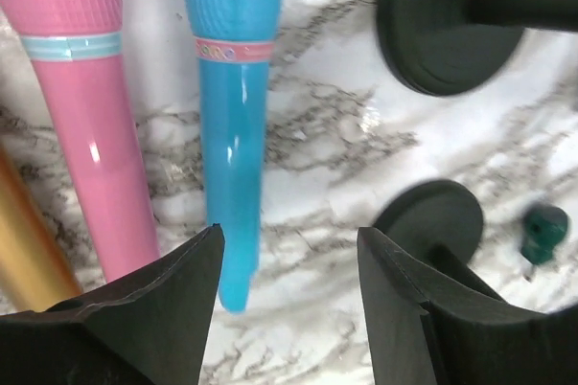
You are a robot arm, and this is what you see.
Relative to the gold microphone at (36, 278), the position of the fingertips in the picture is higher.
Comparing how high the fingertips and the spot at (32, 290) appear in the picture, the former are higher.
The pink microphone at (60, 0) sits 13.4 centimetres from the camera.
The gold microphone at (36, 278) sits 14.2 centimetres from the gripper's fingertips.
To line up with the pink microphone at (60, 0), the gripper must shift left.
